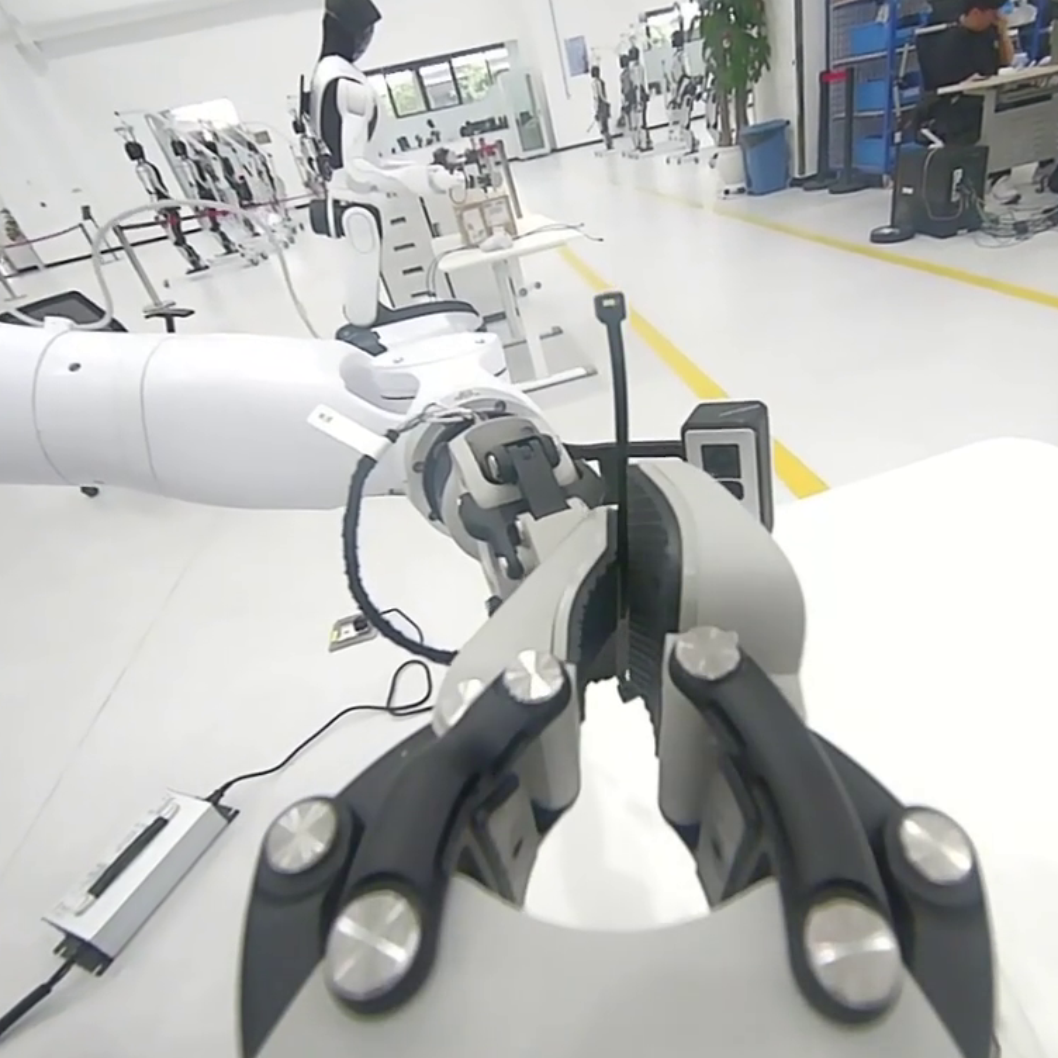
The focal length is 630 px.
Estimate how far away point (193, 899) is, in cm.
109.7
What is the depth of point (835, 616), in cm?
49.2
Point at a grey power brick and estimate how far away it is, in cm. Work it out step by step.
Pixel: (135, 881)
Edge pixels: (111, 855), (160, 904)
Size in pixels = sqrt((160 - 111)^2 + (904 - 855)^2) = 69 px
Physical size ≈ 12.6 cm
Depth = focal length * physical size / size in pixels = 630 * 12.6 / 69 = 115.0 cm
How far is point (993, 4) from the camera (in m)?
3.381
